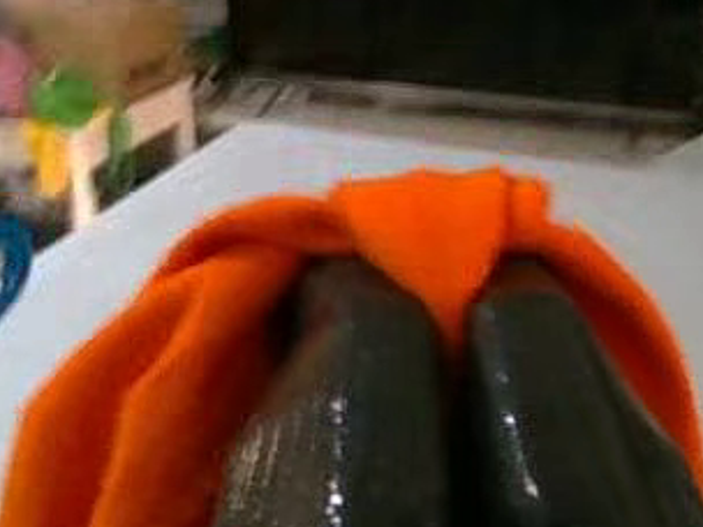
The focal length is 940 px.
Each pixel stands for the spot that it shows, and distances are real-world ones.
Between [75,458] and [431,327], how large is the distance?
0.120ft

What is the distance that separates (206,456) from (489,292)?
0.028m

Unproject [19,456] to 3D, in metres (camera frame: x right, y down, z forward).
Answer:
(-0.032, 0.018, 0.090)

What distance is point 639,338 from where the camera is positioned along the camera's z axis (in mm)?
90

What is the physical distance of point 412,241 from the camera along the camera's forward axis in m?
0.086

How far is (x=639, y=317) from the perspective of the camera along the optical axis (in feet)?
0.294

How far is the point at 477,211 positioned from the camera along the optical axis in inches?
3.49

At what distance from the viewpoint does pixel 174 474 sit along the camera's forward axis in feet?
0.267

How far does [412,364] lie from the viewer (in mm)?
71

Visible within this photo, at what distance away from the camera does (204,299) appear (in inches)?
3.47

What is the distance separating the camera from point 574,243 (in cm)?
8.9

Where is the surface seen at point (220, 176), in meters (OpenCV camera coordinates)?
(-0.108, -0.071, 0.770)

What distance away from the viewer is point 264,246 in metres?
0.092

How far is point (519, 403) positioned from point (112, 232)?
62.0 cm

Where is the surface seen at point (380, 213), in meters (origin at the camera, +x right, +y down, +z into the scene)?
(0.003, -0.005, 0.089)

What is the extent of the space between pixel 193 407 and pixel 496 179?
0.037 metres
